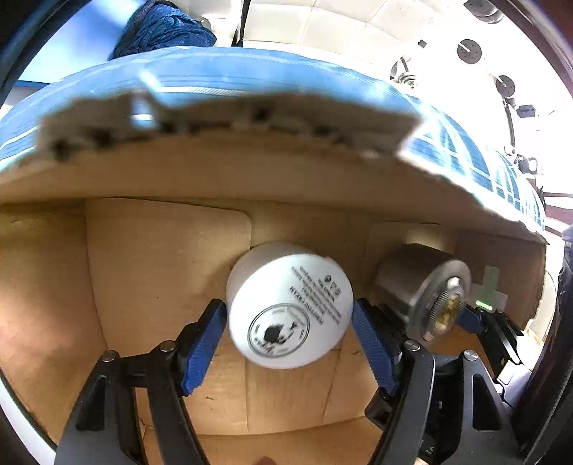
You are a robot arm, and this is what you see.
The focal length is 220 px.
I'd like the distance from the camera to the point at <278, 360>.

4.2 in

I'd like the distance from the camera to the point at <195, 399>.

6.1 in

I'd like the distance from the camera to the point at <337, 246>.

5.9 in

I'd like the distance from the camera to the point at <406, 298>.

4.3 in

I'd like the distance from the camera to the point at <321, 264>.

4.2 in

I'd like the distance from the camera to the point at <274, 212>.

5.3 in

